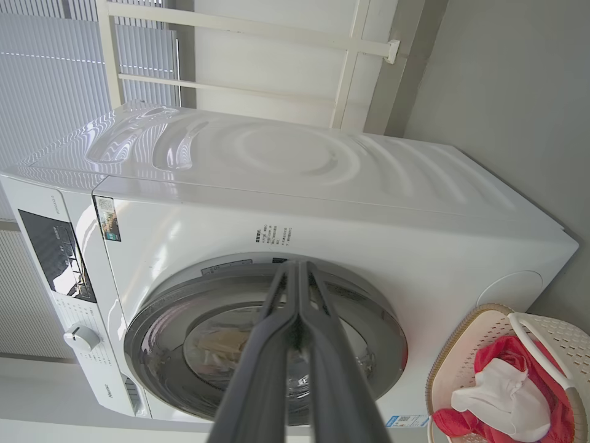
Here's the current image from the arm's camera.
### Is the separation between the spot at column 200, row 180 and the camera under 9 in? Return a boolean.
False

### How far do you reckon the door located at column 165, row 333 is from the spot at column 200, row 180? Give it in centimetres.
24.6 cm

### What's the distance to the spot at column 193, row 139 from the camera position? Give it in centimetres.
60.3 cm

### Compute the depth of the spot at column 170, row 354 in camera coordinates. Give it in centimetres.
49.5 cm

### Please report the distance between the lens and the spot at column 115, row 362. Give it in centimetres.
57.3 cm

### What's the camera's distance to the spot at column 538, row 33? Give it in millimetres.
631 mm

